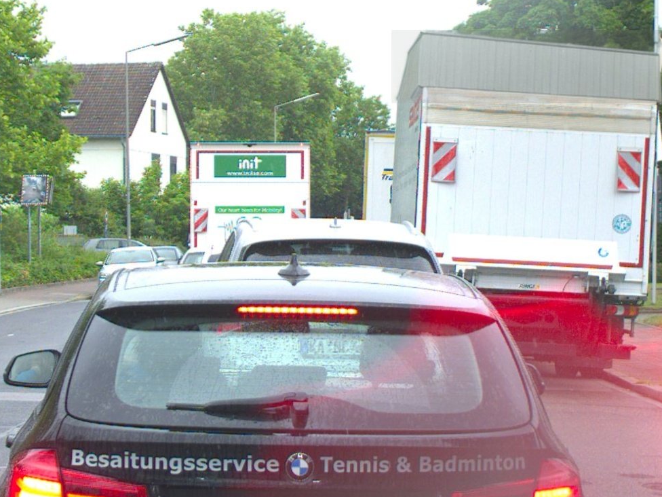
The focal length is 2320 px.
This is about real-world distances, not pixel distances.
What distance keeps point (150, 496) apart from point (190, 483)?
4.2 inches

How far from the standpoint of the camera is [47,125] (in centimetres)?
7230

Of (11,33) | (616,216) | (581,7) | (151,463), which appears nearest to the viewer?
(151,463)

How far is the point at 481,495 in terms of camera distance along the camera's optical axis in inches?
238

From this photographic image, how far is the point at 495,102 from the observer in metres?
25.2

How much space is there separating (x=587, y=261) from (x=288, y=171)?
17.1 meters

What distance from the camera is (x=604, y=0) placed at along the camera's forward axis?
78.4 m

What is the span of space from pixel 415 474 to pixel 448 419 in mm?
872

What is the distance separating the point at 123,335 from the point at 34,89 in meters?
68.0

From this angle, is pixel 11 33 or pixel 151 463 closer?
pixel 151 463

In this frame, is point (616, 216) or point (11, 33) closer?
point (616, 216)

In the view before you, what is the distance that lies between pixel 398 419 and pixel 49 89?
67956 mm

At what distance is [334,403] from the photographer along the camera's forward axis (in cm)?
666

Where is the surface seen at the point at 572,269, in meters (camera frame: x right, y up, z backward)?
(2.58, -0.22, -24.94)

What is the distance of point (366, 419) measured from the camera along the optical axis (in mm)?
6578

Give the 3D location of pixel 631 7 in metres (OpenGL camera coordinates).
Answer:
(10.10, 8.04, -78.89)

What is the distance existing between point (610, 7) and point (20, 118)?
20349 millimetres

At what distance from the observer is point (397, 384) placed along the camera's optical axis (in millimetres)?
6731

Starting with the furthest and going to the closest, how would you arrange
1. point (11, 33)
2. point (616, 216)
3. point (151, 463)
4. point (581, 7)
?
point (581, 7)
point (11, 33)
point (616, 216)
point (151, 463)

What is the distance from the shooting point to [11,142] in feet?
243

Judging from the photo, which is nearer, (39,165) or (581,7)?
(39,165)

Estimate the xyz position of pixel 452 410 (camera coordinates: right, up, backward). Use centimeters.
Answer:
(34, -45, -654)

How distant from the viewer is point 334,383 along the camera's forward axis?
21.3ft
